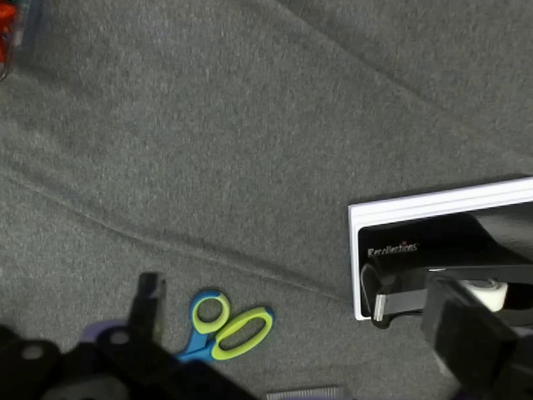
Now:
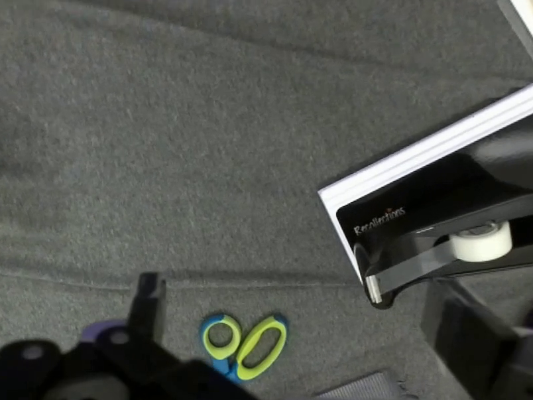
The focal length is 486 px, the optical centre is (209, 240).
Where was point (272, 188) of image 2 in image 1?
[309, 189]
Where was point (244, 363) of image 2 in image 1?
[221, 344]
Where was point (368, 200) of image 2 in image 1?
[389, 228]
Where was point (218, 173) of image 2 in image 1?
[266, 158]
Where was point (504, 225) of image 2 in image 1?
[503, 285]
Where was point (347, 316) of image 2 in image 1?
[328, 327]
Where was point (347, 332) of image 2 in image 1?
[322, 342]
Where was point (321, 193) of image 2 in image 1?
[351, 208]
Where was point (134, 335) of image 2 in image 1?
on the gripper
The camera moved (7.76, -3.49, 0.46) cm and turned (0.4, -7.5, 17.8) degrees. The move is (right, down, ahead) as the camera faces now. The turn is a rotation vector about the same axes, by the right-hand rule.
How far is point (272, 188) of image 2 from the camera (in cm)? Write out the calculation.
In image 1: (309, 189)
Lens distortion: small
Without the rotation = (309, 189) rotated by (-0.4, 7.5, -17.8) degrees = (355, 152)
Shift in x = 355 - 272 = 83 px
Pixels from centre = 355 - 209 = 146 px
Depth = (focal length × move right - pixels from centre × move ahead) / shift = (486 × 7.76 - 146 × 0.46) / 83 = (3771.36 - 67.16) / 83 = 3704.2 / 83 = 44.6 cm
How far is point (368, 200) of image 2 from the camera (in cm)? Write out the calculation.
In image 1: (389, 228)
Lens distortion: small
Without the rotation = (389, 228) rotated by (-0.4, 7.5, -17.8) degrees = (451, 163)
Shift in x = 451 - 368 = 83 px
Pixels from centre = 451 - 209 = 242 px
Depth = (focal length × move right - pixels from centre × move ahead) / shift = (486 × 7.76 - 242 × 0.46) / 83 = (3771.36 - 111.32) / 83 = 3660.04 / 83 = 44.1 cm
